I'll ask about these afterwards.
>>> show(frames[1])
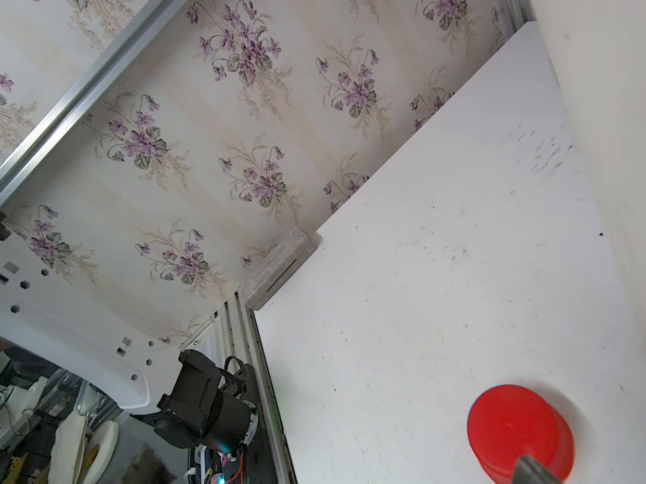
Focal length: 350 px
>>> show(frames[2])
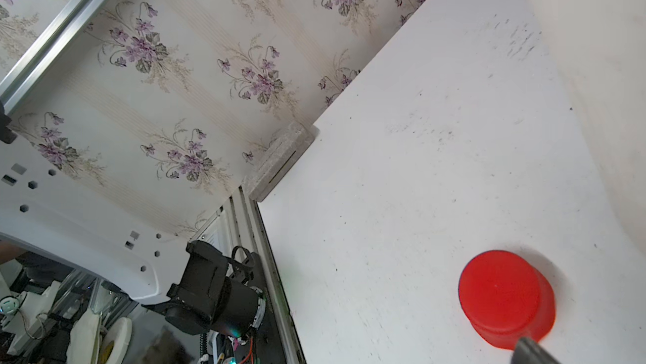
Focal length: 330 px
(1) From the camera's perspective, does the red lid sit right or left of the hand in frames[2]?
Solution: Right.
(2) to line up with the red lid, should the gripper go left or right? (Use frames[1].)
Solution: Right.
